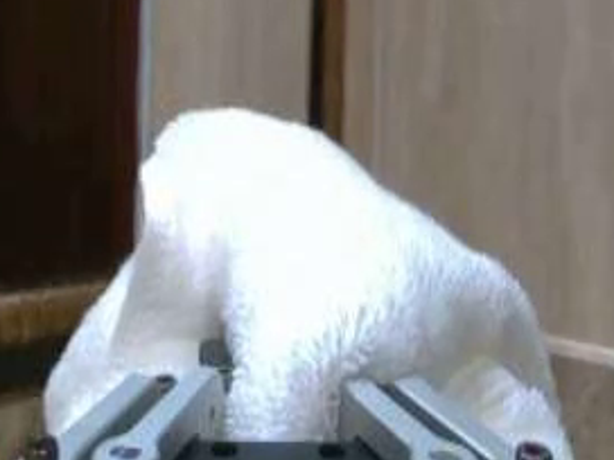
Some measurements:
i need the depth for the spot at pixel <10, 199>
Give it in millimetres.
1305 millimetres
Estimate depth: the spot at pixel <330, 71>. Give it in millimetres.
664 millimetres
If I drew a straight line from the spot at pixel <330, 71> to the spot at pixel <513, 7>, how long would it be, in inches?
7.3 inches
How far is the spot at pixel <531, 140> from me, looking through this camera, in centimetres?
70.3 centimetres
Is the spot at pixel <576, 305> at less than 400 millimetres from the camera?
no
